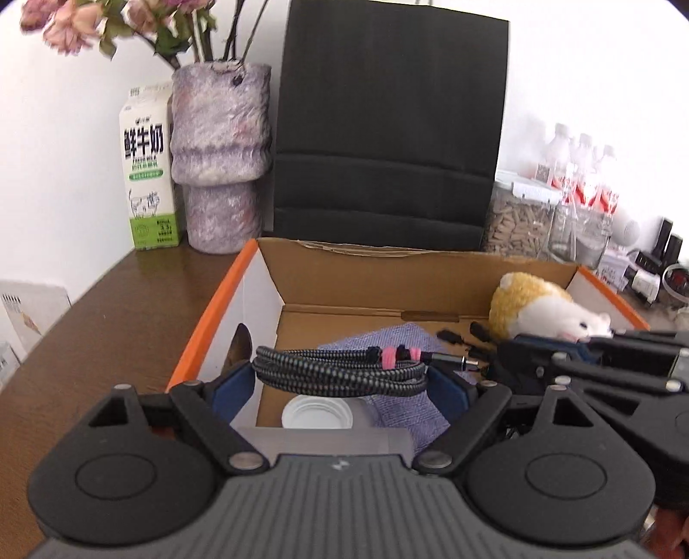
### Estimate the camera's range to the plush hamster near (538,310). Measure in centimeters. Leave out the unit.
20.5

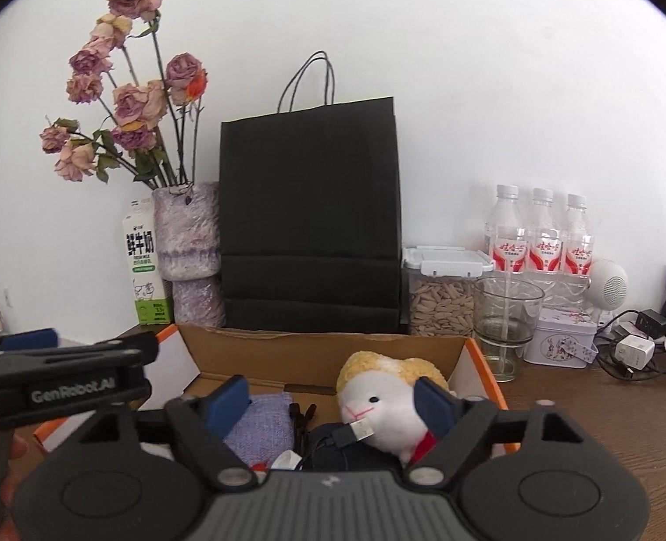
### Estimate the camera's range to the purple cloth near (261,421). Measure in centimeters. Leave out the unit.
26.7

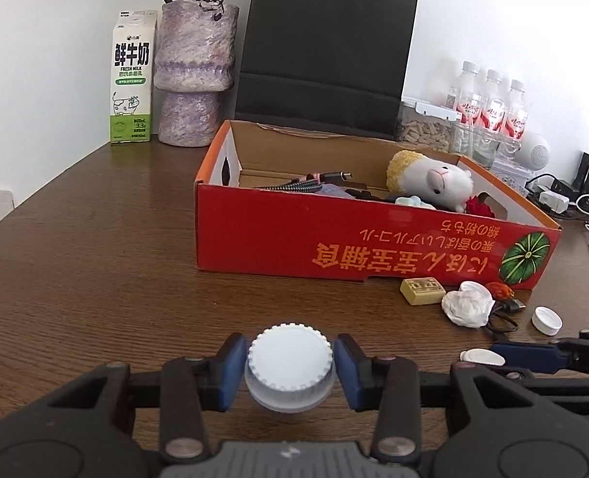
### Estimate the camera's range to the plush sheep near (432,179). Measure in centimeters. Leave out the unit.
35.8

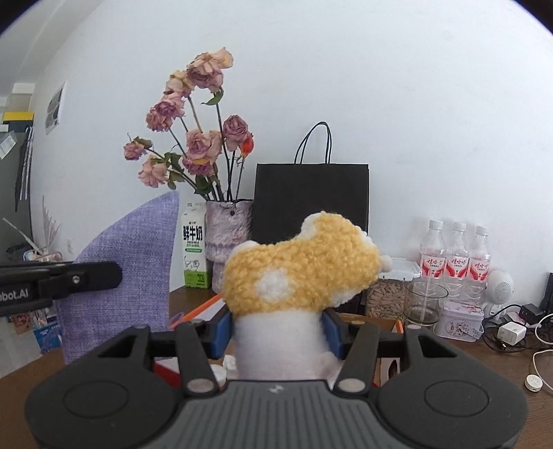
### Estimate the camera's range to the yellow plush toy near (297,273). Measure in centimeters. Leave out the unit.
12.9

